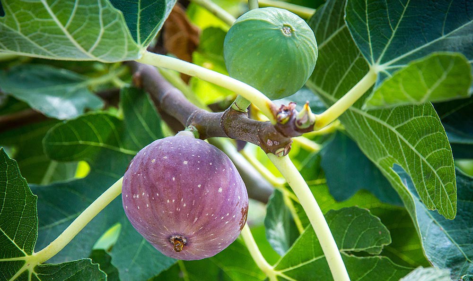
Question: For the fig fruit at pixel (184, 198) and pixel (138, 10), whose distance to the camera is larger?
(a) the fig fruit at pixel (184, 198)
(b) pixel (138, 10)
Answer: b

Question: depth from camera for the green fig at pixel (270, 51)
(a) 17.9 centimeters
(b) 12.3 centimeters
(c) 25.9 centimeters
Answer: c

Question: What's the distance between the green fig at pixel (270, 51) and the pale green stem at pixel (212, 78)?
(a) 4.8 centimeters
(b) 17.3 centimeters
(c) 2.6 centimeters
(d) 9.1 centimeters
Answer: c

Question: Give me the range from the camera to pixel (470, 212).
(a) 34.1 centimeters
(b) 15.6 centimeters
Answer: a

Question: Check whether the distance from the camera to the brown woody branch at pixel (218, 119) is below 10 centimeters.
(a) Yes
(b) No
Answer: b

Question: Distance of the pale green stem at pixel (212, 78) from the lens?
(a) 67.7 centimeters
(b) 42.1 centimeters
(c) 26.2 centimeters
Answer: c

